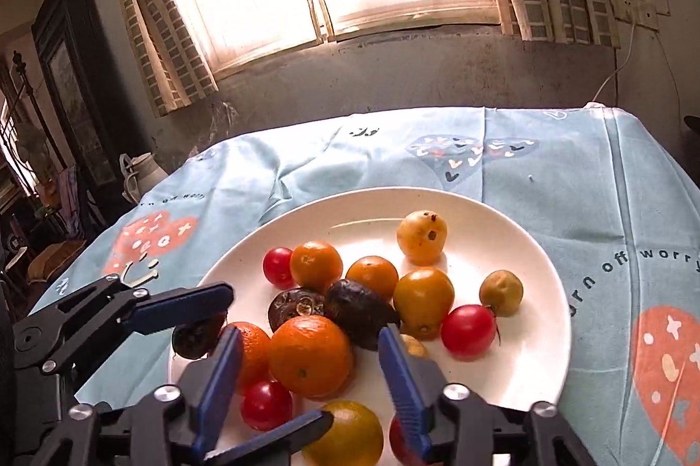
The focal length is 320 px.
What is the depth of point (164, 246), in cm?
36.3
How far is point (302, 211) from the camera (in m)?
0.284
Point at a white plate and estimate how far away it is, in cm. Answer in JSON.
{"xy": [514, 379], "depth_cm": 13.5}
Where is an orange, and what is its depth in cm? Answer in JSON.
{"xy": [310, 361], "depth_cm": 14.9}
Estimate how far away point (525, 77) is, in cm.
66.2
